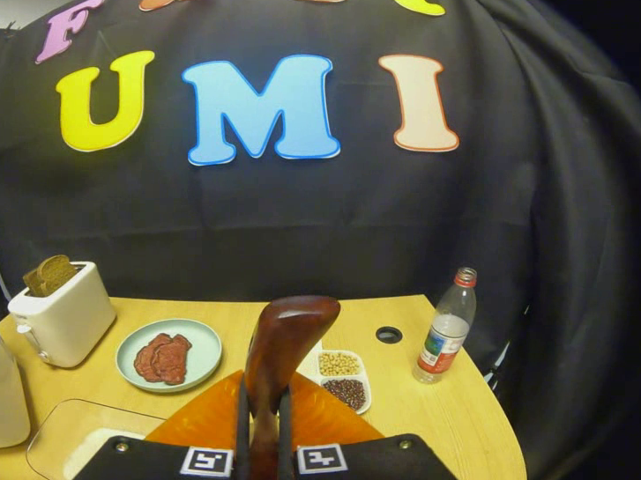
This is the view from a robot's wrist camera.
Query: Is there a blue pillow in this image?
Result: No
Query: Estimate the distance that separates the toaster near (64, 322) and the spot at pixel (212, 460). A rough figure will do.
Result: 50 cm
